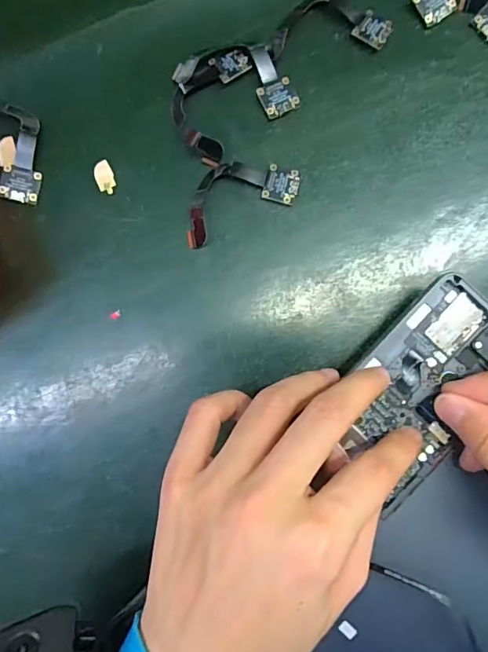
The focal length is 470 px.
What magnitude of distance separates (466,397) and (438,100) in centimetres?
16.8

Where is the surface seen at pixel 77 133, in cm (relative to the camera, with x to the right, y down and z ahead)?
(-9.4, -10.9, 26.8)

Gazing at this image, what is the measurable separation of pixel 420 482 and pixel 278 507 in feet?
0.331

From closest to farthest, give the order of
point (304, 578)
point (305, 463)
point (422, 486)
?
point (304, 578) → point (305, 463) → point (422, 486)

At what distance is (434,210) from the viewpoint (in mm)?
265

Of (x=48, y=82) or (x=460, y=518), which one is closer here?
(x=460, y=518)

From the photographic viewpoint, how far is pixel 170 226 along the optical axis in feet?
0.879

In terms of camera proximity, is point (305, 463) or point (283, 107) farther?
point (283, 107)

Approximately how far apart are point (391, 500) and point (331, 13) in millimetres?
265

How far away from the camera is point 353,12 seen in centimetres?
26.5

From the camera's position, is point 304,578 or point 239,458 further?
point 239,458

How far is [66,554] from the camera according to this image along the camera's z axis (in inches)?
10.45

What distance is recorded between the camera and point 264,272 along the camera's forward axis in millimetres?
265

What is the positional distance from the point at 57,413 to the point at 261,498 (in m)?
0.145

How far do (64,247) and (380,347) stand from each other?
18.2 cm

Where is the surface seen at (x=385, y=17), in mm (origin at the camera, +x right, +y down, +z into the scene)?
(80, -173, 265)

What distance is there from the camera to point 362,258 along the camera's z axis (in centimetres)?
26.4

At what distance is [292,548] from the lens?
0.163 m

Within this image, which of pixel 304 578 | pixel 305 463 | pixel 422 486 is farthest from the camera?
pixel 422 486

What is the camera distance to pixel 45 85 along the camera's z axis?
0.269 meters

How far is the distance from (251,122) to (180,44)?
59 mm

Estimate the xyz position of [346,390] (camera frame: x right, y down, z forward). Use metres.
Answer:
(0.043, 0.027, 0.200)

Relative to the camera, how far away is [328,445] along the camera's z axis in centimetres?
18.8
